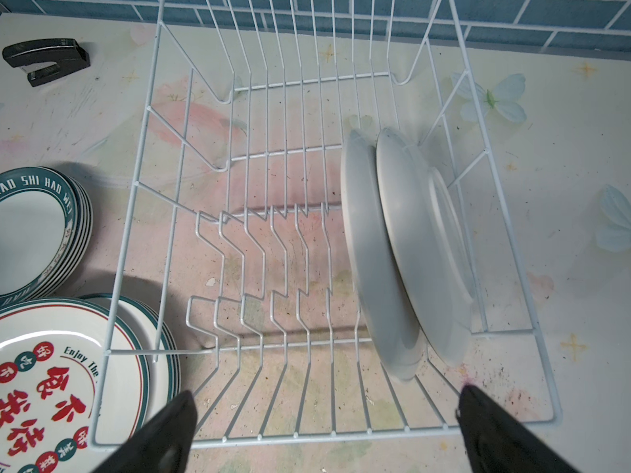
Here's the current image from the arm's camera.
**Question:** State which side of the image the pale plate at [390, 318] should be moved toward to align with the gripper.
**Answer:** left

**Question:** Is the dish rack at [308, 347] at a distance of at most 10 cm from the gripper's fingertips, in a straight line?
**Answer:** no

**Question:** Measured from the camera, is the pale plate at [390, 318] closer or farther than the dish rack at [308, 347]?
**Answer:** closer

